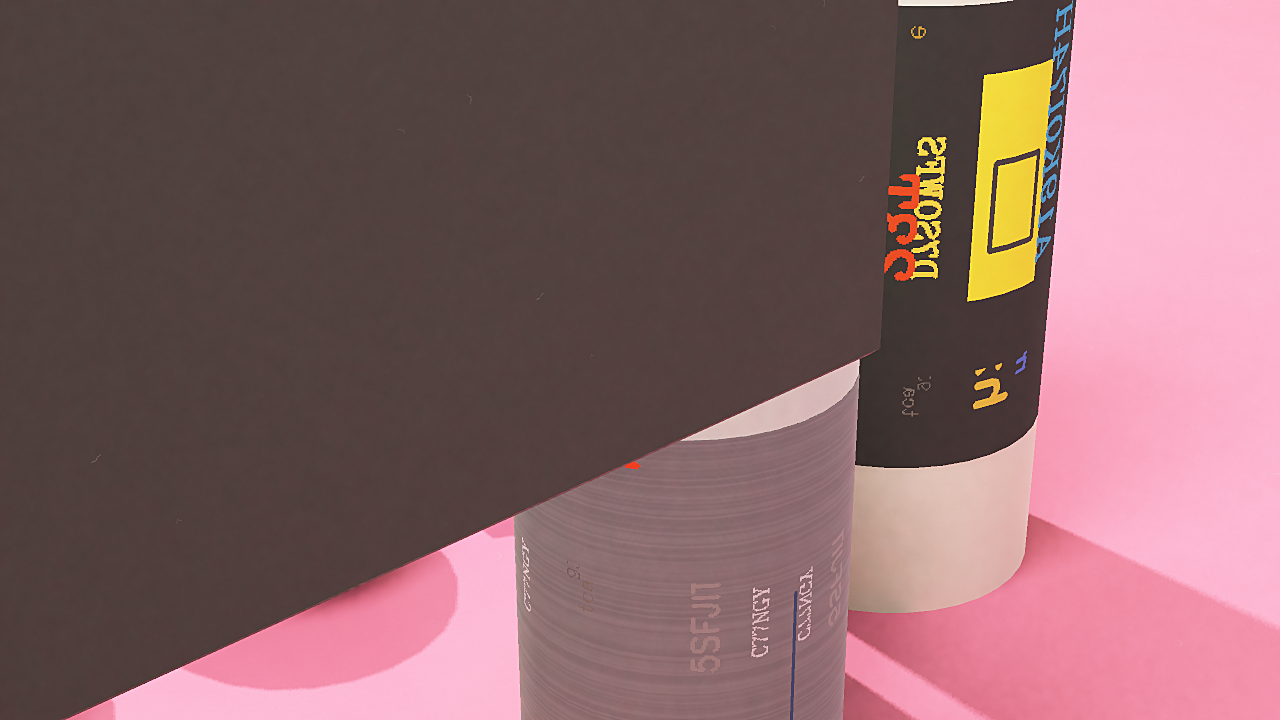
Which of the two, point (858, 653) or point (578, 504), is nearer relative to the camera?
point (578, 504)

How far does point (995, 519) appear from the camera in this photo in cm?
46.9

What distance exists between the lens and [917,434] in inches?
17.67

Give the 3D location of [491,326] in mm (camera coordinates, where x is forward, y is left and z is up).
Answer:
(222, 17, 4)

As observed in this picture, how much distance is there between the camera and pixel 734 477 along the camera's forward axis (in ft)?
1.01

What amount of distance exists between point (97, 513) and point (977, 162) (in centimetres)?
27.0

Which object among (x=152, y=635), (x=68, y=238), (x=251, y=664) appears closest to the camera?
(x=68, y=238)

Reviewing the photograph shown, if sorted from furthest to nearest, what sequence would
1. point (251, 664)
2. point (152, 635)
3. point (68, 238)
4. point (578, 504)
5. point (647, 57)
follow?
point (251, 664) → point (578, 504) → point (647, 57) → point (152, 635) → point (68, 238)

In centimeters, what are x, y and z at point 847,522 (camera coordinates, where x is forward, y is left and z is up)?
(33.2, -3.6, -2.8)

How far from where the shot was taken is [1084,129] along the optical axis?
80.3 cm

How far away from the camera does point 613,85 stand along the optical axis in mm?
223

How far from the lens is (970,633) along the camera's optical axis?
462mm

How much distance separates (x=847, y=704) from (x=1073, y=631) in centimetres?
6.4

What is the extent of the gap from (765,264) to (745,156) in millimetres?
16

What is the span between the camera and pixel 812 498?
31.8 cm

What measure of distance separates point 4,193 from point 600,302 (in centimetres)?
7.9

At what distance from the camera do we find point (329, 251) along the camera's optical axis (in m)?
0.20

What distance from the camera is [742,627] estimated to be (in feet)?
1.05

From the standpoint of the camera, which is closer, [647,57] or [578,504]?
[647,57]

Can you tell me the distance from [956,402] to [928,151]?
6.3 cm

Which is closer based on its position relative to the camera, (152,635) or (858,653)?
(152,635)

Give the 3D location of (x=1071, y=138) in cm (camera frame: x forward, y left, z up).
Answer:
(79.3, -17.7, 9.1)
